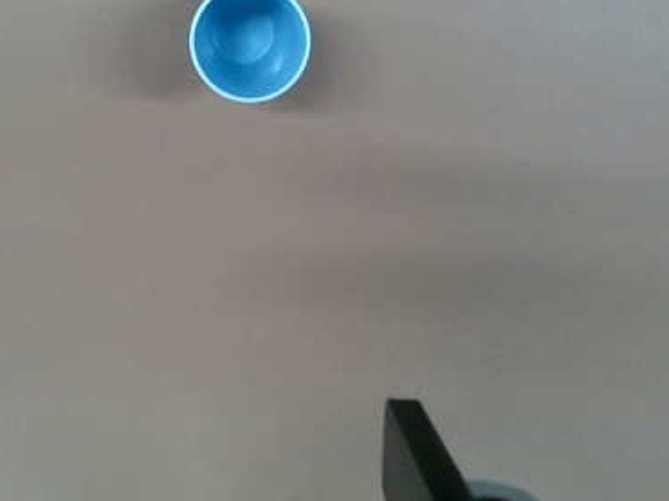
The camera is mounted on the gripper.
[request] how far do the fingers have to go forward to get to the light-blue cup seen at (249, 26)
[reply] roughly 40.4 cm
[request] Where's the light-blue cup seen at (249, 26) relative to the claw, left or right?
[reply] right
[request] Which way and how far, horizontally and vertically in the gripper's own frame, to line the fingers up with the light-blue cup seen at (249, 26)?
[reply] right by 2.9 cm, up by 11.9 cm
